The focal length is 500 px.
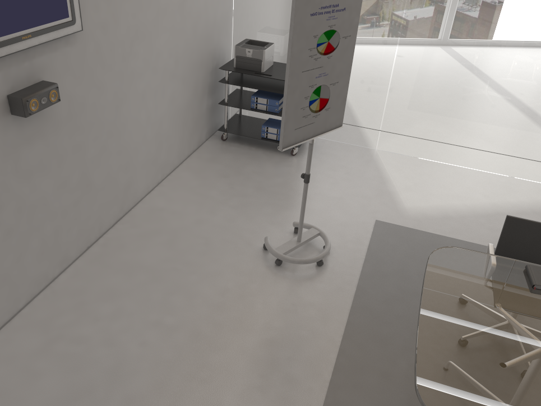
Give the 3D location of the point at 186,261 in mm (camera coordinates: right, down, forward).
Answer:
(-659, 458, 3917)

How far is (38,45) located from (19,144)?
0.60m

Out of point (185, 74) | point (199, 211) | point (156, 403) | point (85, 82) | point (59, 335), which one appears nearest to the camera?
point (156, 403)

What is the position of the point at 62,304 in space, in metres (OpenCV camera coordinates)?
(-1.44, 0.70, 3.43)

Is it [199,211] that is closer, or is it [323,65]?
[323,65]

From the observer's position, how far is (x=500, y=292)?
2761mm

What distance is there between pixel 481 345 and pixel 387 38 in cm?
371

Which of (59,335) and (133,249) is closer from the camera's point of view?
(59,335)

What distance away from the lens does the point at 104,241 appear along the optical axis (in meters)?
4.05

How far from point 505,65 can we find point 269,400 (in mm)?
4048

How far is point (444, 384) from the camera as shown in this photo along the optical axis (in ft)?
7.24

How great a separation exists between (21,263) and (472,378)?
9.09 feet

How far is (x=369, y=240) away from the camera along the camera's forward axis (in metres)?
4.33

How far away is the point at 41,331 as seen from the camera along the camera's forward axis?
3.21 meters

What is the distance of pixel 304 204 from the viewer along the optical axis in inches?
152

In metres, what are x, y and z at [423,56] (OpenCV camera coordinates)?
(1.60, -1.53, 5.20)

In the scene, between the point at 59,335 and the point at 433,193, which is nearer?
the point at 59,335

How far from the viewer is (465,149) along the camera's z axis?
5.55 m

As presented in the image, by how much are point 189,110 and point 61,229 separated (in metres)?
2.06

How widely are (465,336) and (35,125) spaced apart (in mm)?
2756

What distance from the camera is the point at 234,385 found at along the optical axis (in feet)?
9.77

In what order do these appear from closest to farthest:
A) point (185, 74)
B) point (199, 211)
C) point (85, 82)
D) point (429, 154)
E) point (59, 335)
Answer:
point (59, 335), point (85, 82), point (199, 211), point (185, 74), point (429, 154)

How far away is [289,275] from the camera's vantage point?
12.7ft
